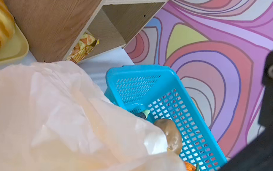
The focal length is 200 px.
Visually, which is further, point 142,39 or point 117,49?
point 142,39

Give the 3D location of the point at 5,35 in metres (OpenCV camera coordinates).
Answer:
(-0.214, -0.079, 0.303)

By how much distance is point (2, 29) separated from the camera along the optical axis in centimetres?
29.4

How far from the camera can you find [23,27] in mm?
356

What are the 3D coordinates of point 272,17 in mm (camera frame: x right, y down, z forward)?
(293, -135, 559)

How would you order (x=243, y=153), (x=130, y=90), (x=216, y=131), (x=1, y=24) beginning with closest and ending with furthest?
(x=243, y=153) < (x=1, y=24) < (x=130, y=90) < (x=216, y=131)

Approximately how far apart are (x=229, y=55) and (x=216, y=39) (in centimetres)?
5.1

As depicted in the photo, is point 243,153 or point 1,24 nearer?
point 243,153

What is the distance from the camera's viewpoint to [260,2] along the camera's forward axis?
56.2cm

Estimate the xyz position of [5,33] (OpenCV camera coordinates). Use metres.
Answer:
(-0.213, -0.081, 0.301)

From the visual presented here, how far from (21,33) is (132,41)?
40.4 centimetres

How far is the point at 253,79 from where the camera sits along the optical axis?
0.599 meters

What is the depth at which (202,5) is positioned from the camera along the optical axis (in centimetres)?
60.6

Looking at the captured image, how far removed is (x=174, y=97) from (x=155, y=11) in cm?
21.9

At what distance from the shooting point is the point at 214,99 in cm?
64.6

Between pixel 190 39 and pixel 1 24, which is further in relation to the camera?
pixel 190 39

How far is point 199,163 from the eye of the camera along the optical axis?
49.3 centimetres

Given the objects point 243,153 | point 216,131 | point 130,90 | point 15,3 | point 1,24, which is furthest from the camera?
point 216,131

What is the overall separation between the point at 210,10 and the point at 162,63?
0.565 feet

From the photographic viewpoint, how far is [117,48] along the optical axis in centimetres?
60.3

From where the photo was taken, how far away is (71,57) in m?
0.401

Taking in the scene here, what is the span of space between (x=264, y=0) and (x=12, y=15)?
54.8cm
